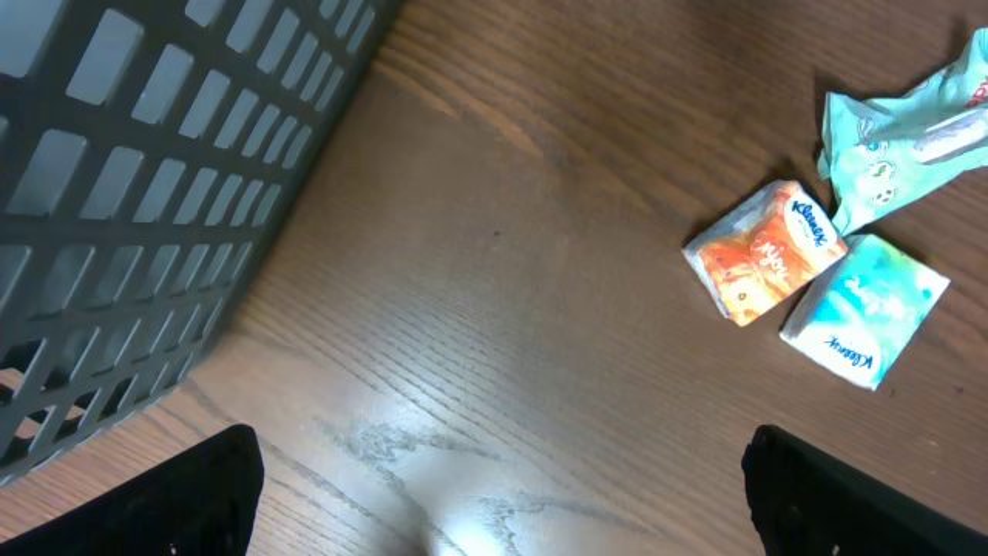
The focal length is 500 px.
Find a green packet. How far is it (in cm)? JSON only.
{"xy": [903, 141], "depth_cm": 26.2}
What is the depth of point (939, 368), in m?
0.301
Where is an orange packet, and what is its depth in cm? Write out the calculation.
Location: (774, 244)
Edge pixels: (709, 290), (821, 208)
Size in the image = √((821 − 709)² + (290 − 208)²) = 139 px
True size ≈ 7.5 cm
Distance = focal length × true size / size in the image = 500 × 7.5 / 139 = 27.0 cm
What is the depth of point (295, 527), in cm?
32.8
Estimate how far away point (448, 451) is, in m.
0.320
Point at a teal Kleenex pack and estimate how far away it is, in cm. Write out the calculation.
Location: (859, 314)
Edge pixels: (824, 365), (901, 253)
Size in the image = √((901 − 824)² + (365 − 253)²) = 136 px
True size ≈ 7.4 cm
Distance = focal length × true size / size in the image = 500 × 7.4 / 136 = 27.2 cm
